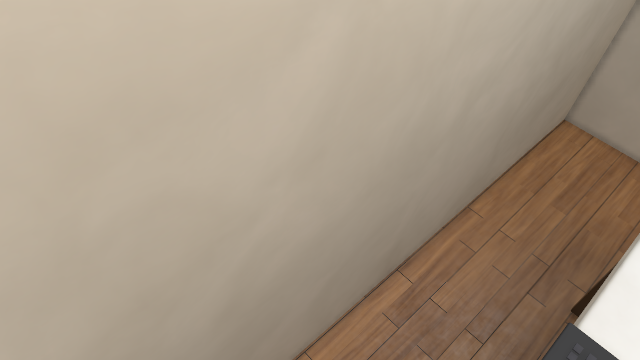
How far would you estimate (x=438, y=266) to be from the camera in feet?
7.070

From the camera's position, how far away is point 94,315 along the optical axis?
802mm

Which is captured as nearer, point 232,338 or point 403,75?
point 403,75

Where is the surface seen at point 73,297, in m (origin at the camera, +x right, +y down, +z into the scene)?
(-0.375, 0.179, 0.739)

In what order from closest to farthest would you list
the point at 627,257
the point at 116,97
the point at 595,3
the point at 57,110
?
the point at 57,110, the point at 116,97, the point at 627,257, the point at 595,3

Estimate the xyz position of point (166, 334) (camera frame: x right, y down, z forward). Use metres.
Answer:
(-0.321, 0.323, 1.015)

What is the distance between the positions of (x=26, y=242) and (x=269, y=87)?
0.401m

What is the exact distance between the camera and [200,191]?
807 millimetres

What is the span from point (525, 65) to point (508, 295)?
981mm

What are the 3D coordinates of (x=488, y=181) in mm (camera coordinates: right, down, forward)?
(847, 8, 2442)

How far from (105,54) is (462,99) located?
3.712 feet

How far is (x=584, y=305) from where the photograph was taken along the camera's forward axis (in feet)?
6.529

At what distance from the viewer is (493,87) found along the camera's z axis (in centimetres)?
159.3

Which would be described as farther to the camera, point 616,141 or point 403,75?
point 616,141

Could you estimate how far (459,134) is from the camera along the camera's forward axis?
1634 millimetres

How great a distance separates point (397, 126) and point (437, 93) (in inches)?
6.26

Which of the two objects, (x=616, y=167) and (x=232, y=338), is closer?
(x=232, y=338)

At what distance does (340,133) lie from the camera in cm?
103.3

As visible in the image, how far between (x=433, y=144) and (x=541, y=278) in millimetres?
1064

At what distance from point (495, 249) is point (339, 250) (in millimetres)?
1086

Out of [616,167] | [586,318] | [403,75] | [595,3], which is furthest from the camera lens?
[616,167]

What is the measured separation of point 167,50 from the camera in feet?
1.945

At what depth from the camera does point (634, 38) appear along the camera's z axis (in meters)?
2.463
